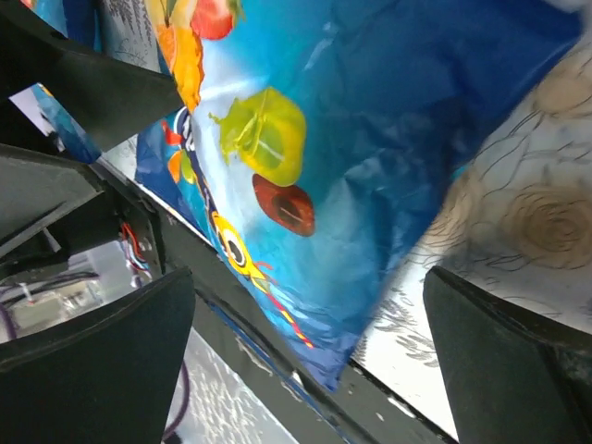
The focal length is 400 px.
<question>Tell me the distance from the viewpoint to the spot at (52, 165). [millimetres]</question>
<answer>144 mm.</answer>
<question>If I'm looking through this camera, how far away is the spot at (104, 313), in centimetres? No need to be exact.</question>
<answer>10 cm.</answer>
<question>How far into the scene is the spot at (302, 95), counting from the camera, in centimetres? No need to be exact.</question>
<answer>12 cm.</answer>
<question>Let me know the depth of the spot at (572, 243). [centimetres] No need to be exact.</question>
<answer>11 cm.</answer>
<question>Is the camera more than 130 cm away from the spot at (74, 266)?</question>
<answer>No.</answer>
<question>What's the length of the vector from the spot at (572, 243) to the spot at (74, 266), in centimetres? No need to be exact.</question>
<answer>81 cm.</answer>
